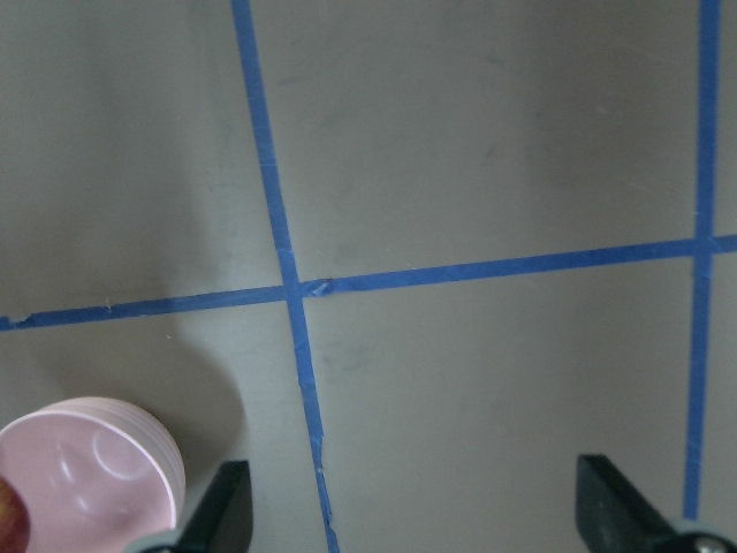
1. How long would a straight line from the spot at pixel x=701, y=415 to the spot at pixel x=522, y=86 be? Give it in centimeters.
22.5
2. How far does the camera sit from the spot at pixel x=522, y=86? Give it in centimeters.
28.1
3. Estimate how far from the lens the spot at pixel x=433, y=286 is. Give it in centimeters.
31.5
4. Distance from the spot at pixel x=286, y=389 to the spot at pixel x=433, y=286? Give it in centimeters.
11.6
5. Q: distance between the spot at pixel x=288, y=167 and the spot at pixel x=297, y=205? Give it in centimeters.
2.2
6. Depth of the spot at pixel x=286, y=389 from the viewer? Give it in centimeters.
34.2
